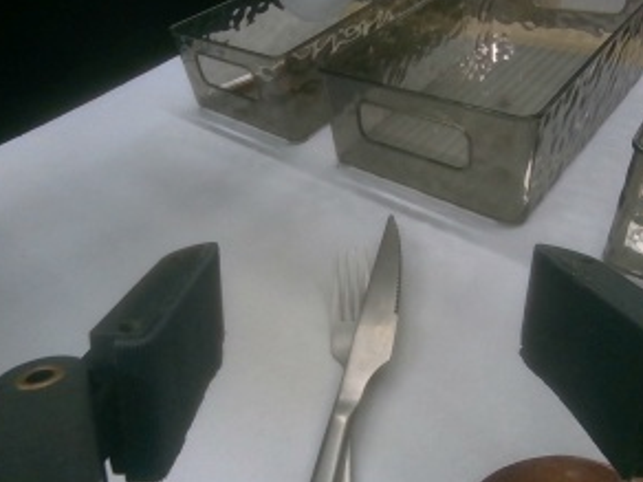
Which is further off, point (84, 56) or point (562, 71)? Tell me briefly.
Point (84, 56).
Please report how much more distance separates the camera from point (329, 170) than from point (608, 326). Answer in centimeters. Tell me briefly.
Roughly 29.4 cm farther from the camera.
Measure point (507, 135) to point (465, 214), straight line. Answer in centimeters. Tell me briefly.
Best guess: 6.9 cm.
